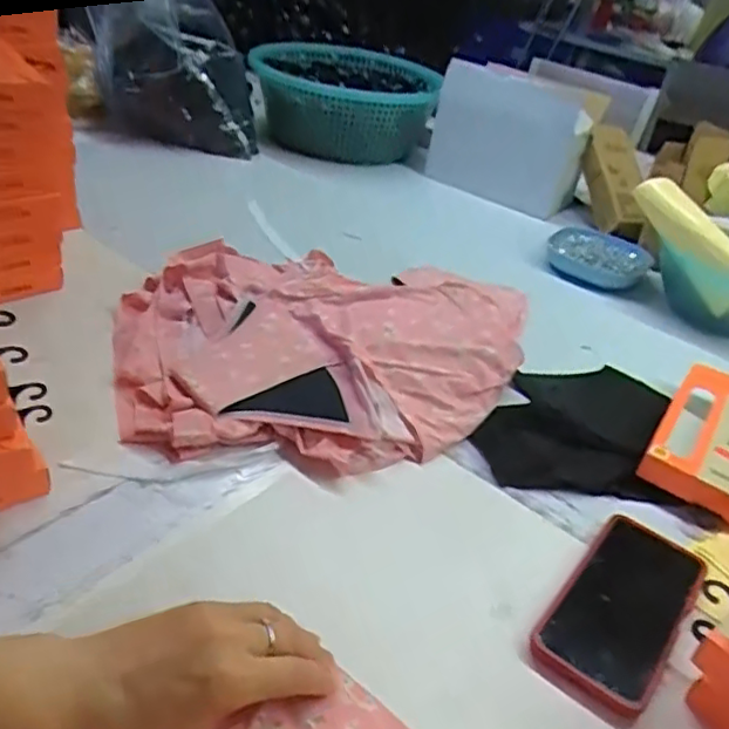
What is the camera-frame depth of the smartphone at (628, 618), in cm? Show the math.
Edge pixels: (666, 538), (578, 690)
Physical size across the view: about 12.8 cm
Size in the image = sqrt((666 - 578)^2 + (690 - 538)^2) = 176 px
Focal length: about 690 px
Distance from the camera = focal length * physical size / size in the image = 690 * 12.8 / 176 = 50.2 cm
